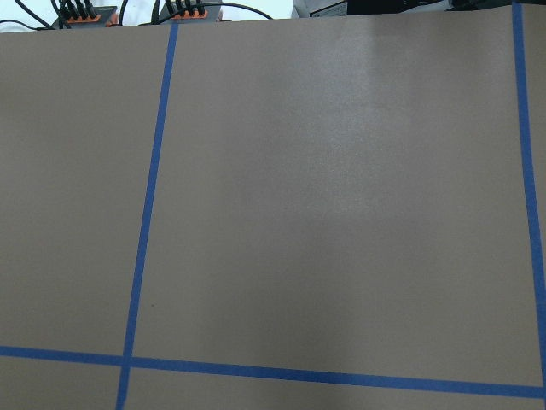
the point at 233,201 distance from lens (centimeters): 42.9
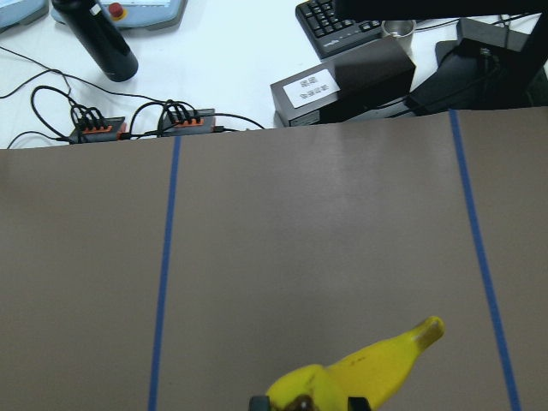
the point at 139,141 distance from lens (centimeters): 60.6
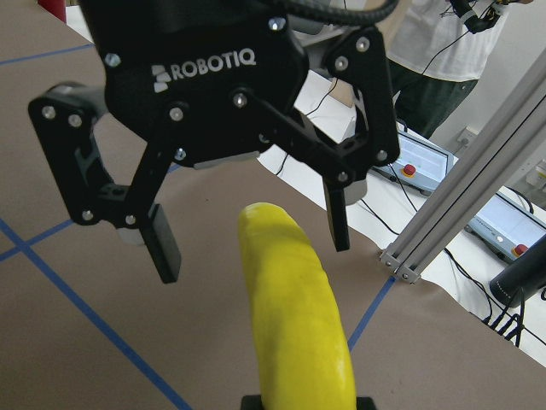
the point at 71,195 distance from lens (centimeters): 17.4
